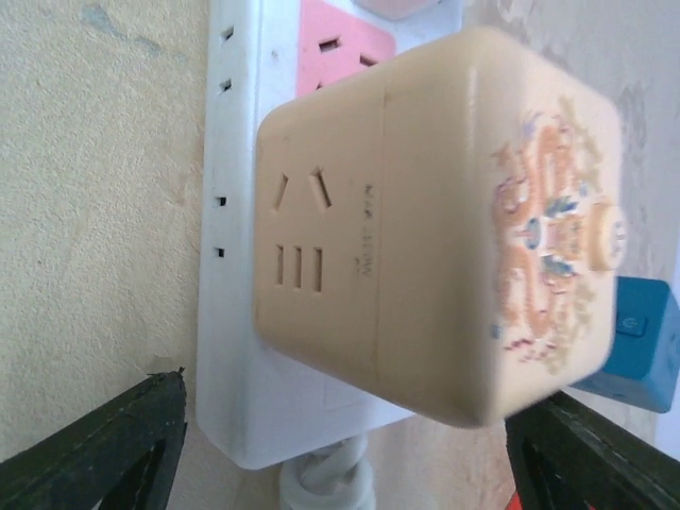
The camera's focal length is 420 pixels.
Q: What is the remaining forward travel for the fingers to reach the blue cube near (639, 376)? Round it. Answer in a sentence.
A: Looking down the gripper's axis, the fingertips are behind the blue cube near (639, 376) by 9 centimetres.
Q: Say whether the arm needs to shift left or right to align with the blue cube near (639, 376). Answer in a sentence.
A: With respect to the fingers, the blue cube near (639, 376) is located on the right.
